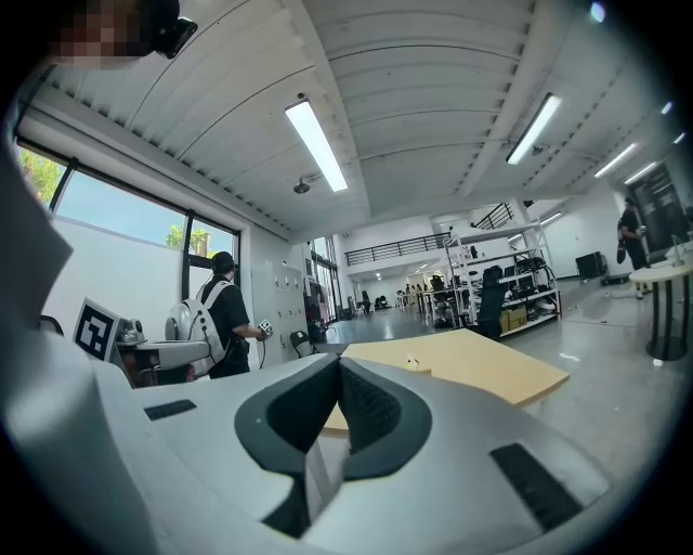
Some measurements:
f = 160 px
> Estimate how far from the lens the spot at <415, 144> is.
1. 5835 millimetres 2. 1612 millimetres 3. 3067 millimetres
2
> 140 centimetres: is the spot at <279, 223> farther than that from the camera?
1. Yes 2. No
1
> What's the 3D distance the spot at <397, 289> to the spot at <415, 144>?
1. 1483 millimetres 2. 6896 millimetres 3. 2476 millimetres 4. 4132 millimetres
4
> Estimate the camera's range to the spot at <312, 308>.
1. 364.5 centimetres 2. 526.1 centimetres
1
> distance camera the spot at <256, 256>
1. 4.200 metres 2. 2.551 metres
2
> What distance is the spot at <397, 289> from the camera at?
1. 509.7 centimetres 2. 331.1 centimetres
1
